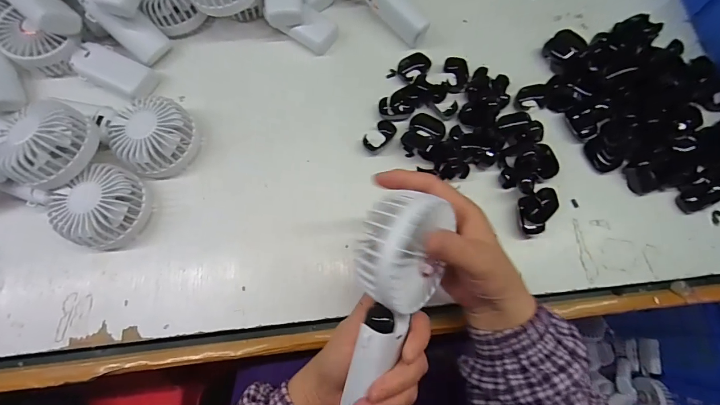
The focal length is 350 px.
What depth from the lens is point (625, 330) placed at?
3.265 feet

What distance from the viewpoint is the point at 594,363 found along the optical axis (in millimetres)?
883

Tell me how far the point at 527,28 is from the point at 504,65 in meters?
0.074

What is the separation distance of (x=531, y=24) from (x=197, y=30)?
1.471 ft

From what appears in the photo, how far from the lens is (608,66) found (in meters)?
0.427

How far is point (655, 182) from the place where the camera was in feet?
1.318

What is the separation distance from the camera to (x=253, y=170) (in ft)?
1.368

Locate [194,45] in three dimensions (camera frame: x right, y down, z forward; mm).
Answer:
(-215, -205, 458)

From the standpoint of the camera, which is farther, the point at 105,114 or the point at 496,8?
the point at 496,8

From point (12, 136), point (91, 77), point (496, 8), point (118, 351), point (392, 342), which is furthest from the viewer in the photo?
point (496, 8)

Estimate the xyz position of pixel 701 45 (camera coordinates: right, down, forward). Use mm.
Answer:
(457, -210, 472)

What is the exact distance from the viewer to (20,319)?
365 millimetres

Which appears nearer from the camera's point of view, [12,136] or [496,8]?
[12,136]

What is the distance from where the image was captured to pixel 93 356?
1.228ft

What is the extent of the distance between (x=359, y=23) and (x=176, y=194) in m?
0.322

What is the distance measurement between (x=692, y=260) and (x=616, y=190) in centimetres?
10.6

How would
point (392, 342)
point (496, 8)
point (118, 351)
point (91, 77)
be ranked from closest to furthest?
1. point (392, 342)
2. point (118, 351)
3. point (91, 77)
4. point (496, 8)

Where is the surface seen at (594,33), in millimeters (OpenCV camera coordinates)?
(310, -223, 466)

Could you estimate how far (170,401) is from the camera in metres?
0.620

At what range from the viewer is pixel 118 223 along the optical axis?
1.178 ft

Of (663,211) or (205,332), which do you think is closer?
(205,332)

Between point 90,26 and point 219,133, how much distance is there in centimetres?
22.3

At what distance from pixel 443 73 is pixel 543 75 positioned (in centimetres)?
12.3
